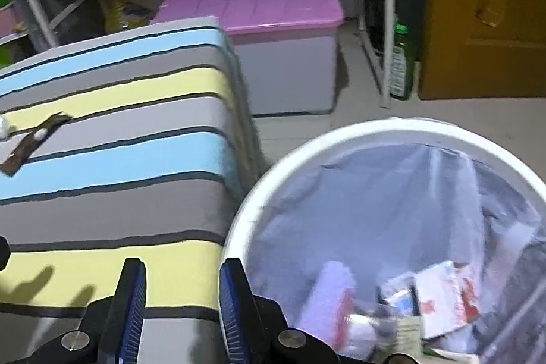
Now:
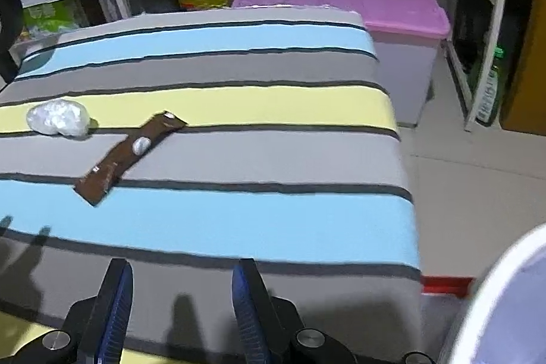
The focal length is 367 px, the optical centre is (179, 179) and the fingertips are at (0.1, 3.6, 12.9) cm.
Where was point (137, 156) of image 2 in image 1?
[39, 142]
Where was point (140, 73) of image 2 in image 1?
[46, 90]
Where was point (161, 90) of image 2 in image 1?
[59, 99]
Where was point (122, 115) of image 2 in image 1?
[32, 120]
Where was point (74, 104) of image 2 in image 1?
out of view
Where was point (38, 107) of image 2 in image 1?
out of view
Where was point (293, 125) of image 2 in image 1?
[141, 103]
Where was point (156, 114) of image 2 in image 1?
[53, 114]
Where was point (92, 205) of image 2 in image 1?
[10, 176]
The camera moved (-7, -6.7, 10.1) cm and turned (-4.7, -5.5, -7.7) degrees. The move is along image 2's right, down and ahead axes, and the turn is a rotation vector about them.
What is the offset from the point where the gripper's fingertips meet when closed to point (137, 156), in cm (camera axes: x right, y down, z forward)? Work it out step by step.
Match in image 1: (39, 142)
Lens distortion: too large to triangulate
Depth by eye: about 25.5 cm
Right of the camera = (x - centre x) * depth / focal length = (137 - 179) * 25.5 / 367 = -2.9 cm
Down from the camera = (y - centre y) * depth / focal length = (156 - 179) * 25.5 / 367 = -1.6 cm
From the fingertips = (right, down, depth) - fingertips = (-2.9, -1.6, 25.5) - (0.1, 3.6, 12.9) = (-3.0, -5.2, 12.6) cm
Is that point where the fingertips would close? no
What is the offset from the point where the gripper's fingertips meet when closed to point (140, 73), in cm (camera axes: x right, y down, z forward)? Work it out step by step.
Match in image 1: (46, 90)
Lens distortion: too large to triangulate
Depth by eye: about 33.6 cm
Right of the camera: about -3.7 cm
Down from the camera: about -10.1 cm
From the fingertips = (right, down, depth) - fingertips = (-3.7, -10.1, 33.6) - (0.1, 3.6, 12.9) = (-3.8, -13.7, 20.7) cm
Is that point where the fingertips would close? no
